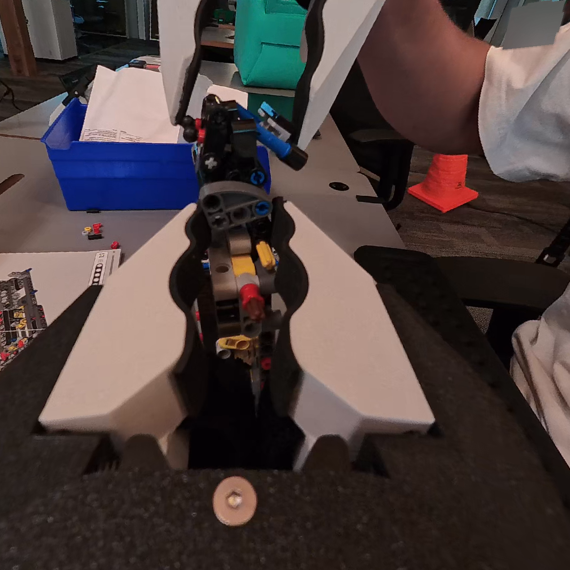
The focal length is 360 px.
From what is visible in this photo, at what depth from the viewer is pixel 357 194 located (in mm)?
632

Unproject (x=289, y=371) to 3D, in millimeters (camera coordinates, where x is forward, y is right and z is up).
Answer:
(76, 0, -17)

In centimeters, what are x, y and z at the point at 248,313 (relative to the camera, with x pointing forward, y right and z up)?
(12.4, -1.4, -0.9)

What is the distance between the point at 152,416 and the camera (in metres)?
0.07

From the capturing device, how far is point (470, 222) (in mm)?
2251

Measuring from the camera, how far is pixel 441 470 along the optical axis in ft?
0.21

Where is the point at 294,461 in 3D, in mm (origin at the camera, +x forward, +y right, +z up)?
(264, 3, -119)

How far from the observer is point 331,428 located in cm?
7.1

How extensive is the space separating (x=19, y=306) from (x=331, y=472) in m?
0.37

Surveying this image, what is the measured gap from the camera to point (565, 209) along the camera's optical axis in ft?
8.54

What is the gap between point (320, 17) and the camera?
0.402 feet

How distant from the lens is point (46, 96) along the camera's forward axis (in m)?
2.98

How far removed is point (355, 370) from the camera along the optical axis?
77mm
